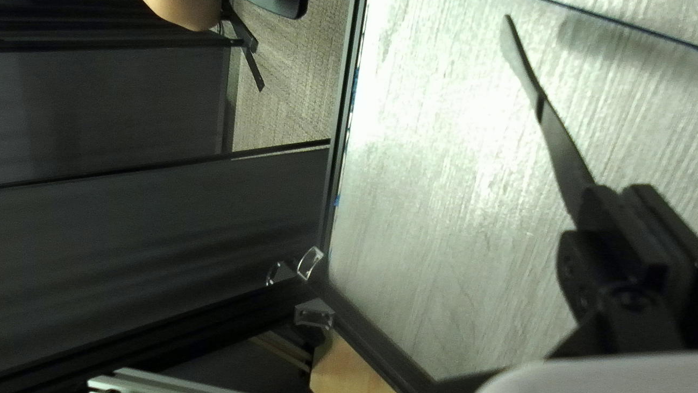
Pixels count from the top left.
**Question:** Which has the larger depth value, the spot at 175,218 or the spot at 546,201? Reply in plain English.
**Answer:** Out of the spot at 175,218 and the spot at 546,201, the one further from the camera is the spot at 175,218.

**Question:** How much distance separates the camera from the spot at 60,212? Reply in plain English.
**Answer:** From the lens, the spot at 60,212 is about 50.0 inches away.

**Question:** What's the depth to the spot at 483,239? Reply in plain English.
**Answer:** The camera is separated from the spot at 483,239 by 16.0 inches.

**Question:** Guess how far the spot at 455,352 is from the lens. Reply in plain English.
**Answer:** The photo places the spot at 455,352 at a depth of 17.8 inches.

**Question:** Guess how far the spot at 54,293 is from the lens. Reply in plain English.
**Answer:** The distance between the lens and the spot at 54,293 is 44.8 inches.

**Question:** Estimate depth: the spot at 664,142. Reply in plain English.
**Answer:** The spot at 664,142 sits 11.6 inches from the camera.

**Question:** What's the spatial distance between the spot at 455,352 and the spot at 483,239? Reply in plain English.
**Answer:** The distance from the spot at 455,352 to the spot at 483,239 is 4.1 inches.

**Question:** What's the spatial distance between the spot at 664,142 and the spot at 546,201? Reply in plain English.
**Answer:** Straight-line distance, the spot at 664,142 to the spot at 546,201: 3.2 inches.

